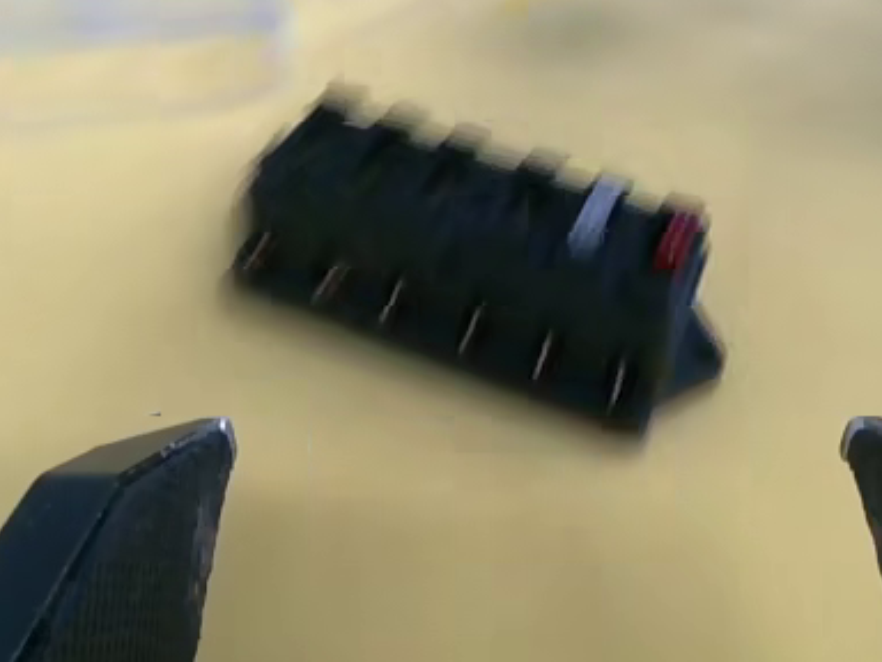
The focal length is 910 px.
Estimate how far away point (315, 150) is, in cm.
18.7
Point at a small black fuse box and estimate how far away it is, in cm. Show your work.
Location: (451, 247)
Edge pixels: (253, 168), (714, 338)
Size in pixels = sqrt((714 - 253)**2 + (338 - 168)**2) = 491 px
Actual size ~ 10.3 cm
Depth = focal length * actual size / size in pixels = 910 * 10.3 / 491 = 19.1 cm
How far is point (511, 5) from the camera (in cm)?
29.9
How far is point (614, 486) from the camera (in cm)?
17.0
